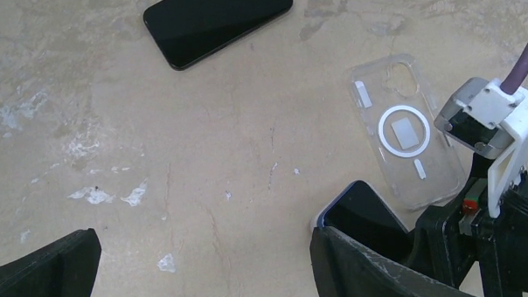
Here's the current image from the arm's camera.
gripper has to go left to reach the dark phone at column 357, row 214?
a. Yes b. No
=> b
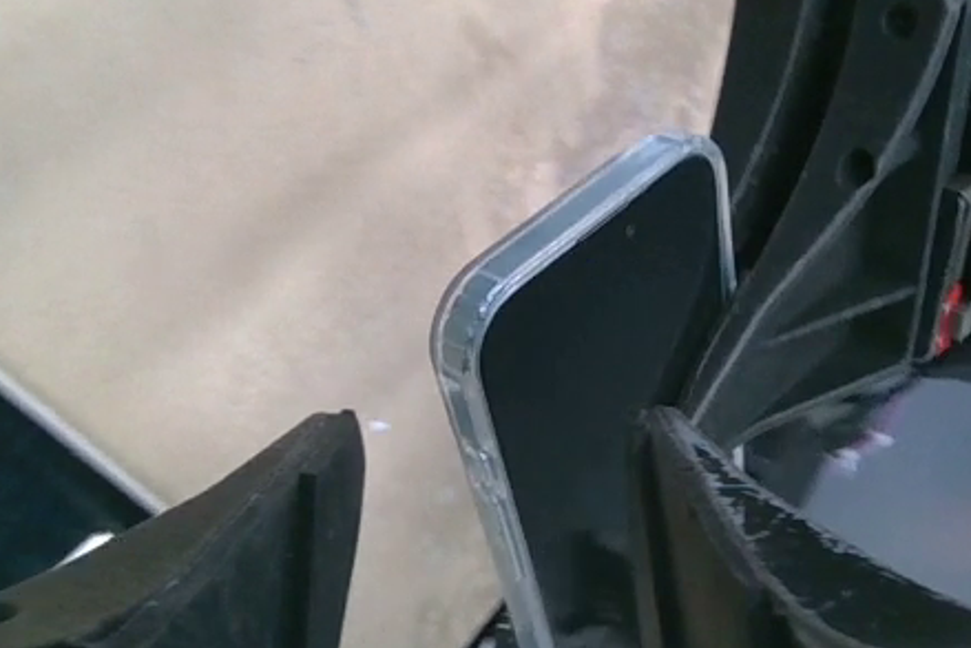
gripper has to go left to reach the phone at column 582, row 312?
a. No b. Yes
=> a
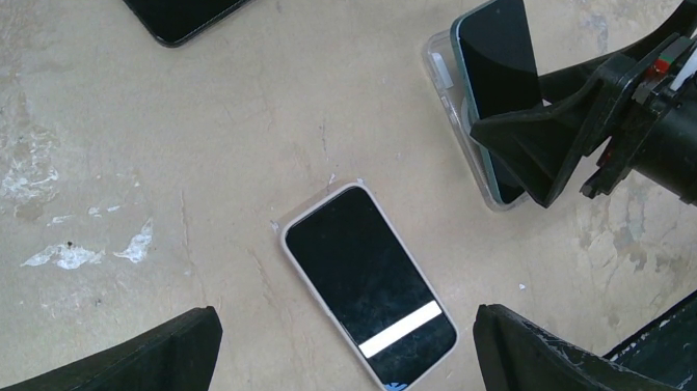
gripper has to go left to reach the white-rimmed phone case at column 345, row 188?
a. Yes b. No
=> a
